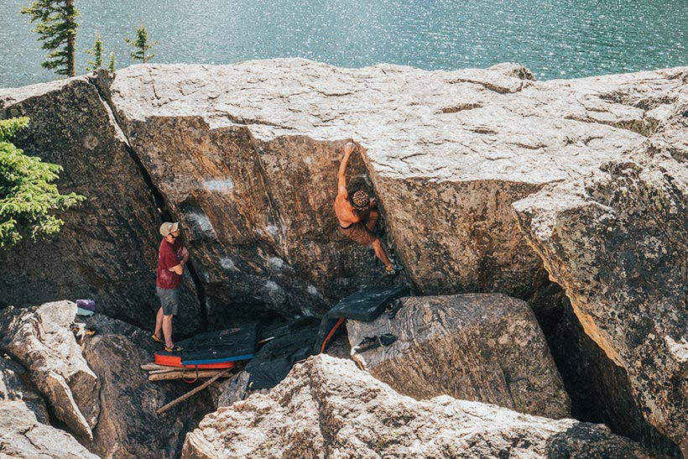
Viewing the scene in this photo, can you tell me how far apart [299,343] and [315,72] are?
6263 millimetres

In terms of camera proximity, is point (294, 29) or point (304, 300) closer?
point (304, 300)

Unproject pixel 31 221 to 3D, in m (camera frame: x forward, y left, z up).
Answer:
(11.61, 6.06, 0.16)

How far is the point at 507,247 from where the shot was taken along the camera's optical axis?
31.4ft

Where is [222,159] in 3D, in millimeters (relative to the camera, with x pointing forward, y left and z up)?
(11820, 2394, 1392)

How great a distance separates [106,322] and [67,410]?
216cm

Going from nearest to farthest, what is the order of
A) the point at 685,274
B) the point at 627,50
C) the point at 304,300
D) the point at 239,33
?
the point at 685,274 < the point at 304,300 < the point at 627,50 < the point at 239,33

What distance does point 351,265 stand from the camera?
40.2ft

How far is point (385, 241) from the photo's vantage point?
1176 centimetres

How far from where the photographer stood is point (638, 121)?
11.0m

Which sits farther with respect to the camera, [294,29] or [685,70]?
[294,29]

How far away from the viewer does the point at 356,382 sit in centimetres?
705

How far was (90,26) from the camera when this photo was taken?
6028 centimetres

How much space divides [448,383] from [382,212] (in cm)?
350

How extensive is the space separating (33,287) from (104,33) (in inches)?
2021

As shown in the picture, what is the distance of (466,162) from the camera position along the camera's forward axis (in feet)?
31.9

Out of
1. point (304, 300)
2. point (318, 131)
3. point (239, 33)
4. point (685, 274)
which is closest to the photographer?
point (685, 274)

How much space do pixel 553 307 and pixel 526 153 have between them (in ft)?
8.65

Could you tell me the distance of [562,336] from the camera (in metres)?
10.1

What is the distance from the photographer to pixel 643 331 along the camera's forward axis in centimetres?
601

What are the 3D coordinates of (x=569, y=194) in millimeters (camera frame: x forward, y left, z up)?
(6883, -2590, 405)

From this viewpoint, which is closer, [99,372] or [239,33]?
[99,372]

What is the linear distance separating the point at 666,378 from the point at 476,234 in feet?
13.6
